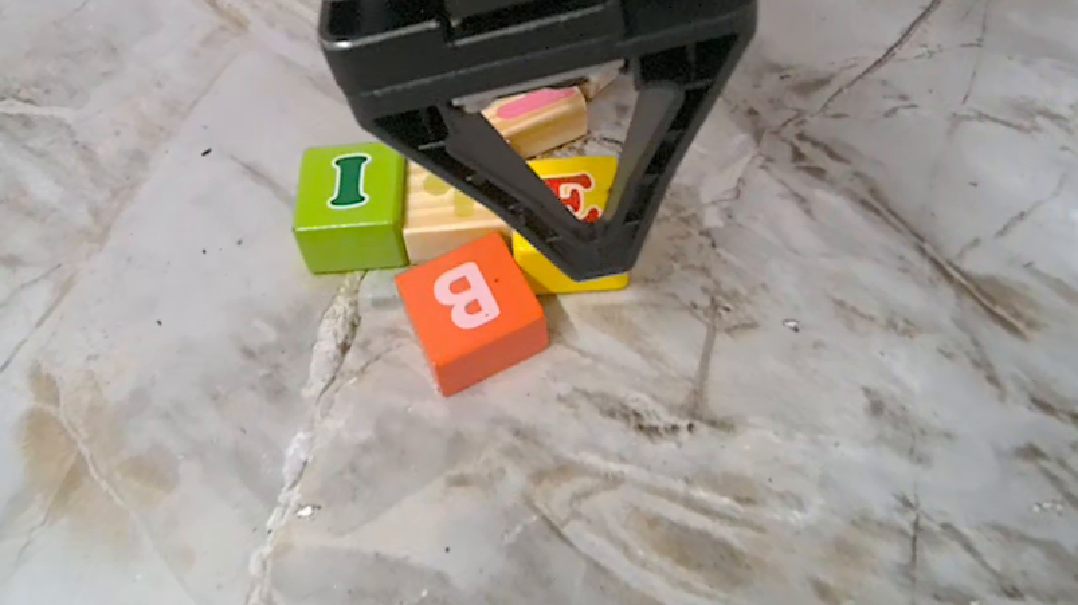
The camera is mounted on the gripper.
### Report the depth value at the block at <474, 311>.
Estimated at 22.2 centimetres.

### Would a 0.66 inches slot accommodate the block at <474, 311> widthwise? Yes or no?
no

